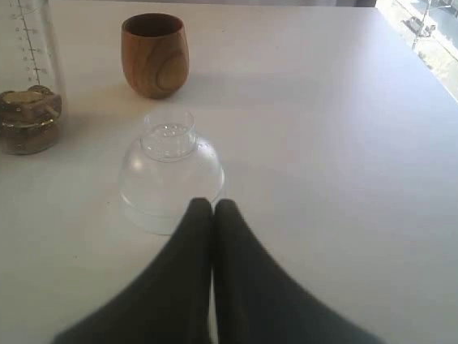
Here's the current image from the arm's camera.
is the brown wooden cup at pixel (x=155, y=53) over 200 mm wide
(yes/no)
no

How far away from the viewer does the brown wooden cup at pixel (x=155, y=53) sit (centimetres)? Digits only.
40.6

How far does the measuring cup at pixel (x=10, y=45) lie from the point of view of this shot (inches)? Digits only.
12.2

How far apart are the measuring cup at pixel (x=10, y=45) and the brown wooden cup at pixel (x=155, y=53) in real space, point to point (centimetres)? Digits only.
13.8

